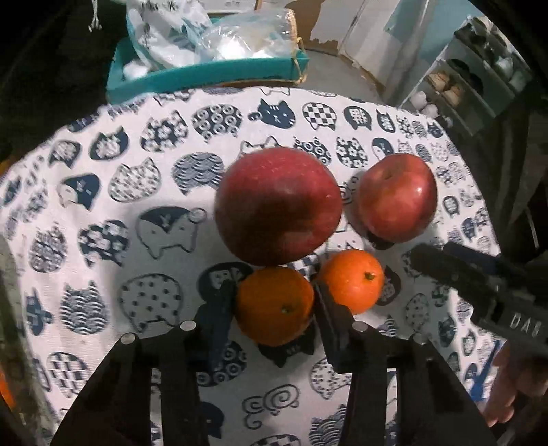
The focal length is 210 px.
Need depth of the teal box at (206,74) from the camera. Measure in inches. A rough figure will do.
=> 9 in.
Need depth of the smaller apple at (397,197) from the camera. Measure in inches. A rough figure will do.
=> 5 in.
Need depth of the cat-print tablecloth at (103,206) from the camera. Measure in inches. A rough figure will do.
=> 4 in.
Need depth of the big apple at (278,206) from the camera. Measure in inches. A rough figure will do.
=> 4 in.
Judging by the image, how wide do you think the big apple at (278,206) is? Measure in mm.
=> I'd put it at 66 mm.
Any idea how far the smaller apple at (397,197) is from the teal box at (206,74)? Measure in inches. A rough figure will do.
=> 12 in or so.
